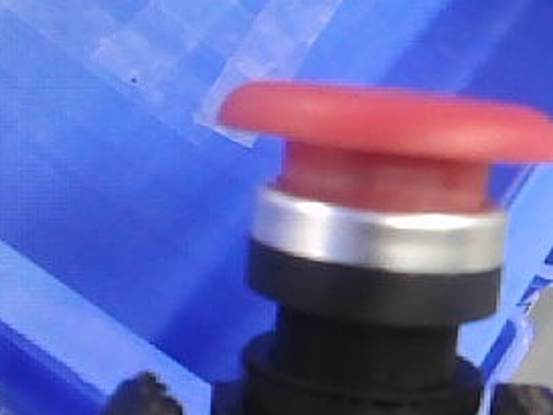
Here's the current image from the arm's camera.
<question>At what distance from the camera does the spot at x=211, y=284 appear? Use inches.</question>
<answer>I'd estimate 16.2 in.</answer>
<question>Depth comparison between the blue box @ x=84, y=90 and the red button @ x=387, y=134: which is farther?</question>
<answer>Farther: the blue box</answer>
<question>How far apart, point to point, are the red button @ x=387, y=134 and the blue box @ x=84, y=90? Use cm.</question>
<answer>Approximately 36.4 cm.</answer>
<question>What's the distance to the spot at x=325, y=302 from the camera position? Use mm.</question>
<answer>The depth is 104 mm.</answer>
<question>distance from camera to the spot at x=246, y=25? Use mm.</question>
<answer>483 mm, roughly.</answer>
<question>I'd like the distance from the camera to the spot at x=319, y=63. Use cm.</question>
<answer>48.0 cm.</answer>
